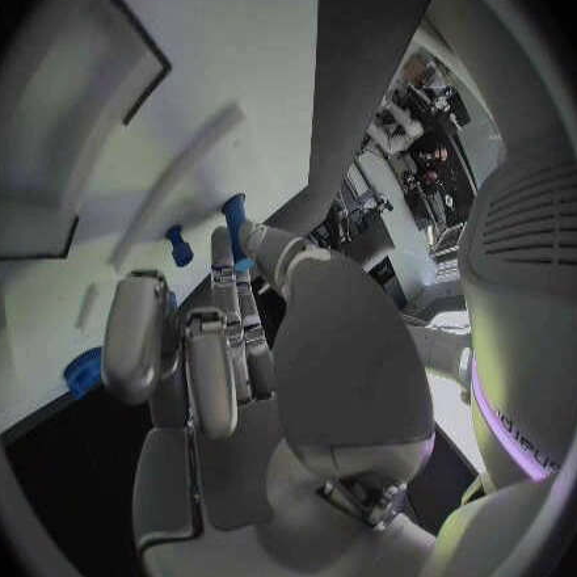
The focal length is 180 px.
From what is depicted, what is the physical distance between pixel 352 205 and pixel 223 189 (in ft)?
5.264

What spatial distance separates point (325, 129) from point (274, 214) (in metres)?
0.118

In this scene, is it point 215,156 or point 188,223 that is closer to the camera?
point 215,156

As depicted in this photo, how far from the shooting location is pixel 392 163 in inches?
92.87

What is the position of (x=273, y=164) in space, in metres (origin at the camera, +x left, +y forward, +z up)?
(0.012, 0.134, 0.083)

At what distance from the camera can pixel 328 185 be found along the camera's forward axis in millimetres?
297

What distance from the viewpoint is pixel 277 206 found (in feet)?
0.704

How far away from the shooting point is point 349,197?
152.3 cm

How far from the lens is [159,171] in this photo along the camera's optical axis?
0.063 meters

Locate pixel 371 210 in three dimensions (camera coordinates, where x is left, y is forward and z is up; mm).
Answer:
(-762, 1460, 574)

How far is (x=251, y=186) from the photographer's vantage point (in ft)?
0.445

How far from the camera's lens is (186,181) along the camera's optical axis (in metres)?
0.080

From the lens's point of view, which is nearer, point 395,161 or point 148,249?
point 148,249

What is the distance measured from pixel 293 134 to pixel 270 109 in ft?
0.123

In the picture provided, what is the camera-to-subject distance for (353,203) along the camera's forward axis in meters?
1.469

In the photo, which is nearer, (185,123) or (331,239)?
(185,123)

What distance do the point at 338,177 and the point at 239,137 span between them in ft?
0.863

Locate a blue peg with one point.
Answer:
(236, 224)
